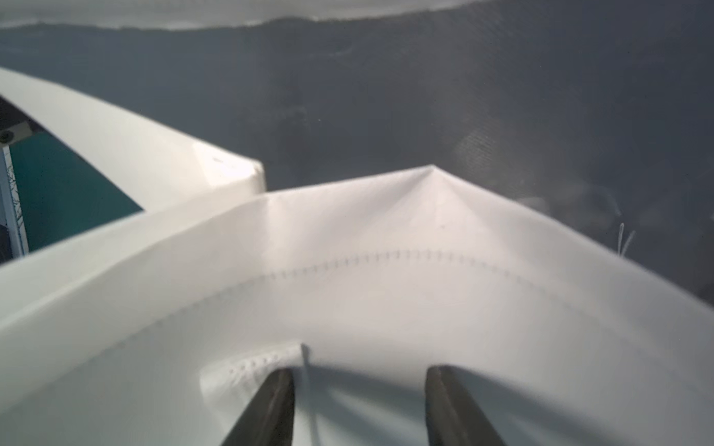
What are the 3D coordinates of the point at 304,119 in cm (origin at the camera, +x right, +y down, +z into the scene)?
(-1.0, -1.9, 6.7)

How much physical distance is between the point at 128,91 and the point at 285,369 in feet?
0.249

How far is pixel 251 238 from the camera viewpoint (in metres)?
0.078

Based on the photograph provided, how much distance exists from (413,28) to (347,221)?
0.122ft

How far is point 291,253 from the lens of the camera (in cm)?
8.0

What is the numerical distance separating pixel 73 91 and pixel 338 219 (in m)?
0.054

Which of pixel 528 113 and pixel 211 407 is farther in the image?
pixel 211 407

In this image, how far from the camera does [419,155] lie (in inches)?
2.69

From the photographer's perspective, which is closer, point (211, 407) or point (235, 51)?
point (235, 51)

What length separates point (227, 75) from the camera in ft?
0.209

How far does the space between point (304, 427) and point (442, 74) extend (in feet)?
0.261

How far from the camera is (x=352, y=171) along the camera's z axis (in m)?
0.070

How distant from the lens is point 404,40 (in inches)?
2.34

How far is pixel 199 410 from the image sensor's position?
89 millimetres

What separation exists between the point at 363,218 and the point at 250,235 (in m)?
0.026

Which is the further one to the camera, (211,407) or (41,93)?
(211,407)

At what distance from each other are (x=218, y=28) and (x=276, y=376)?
7.6 cm

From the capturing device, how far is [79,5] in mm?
57

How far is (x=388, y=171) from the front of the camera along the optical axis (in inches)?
2.75

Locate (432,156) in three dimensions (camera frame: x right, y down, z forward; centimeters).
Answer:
(1.5, -1.2, 6.8)

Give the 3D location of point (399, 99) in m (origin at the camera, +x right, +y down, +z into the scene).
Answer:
(0.008, -0.022, 0.063)
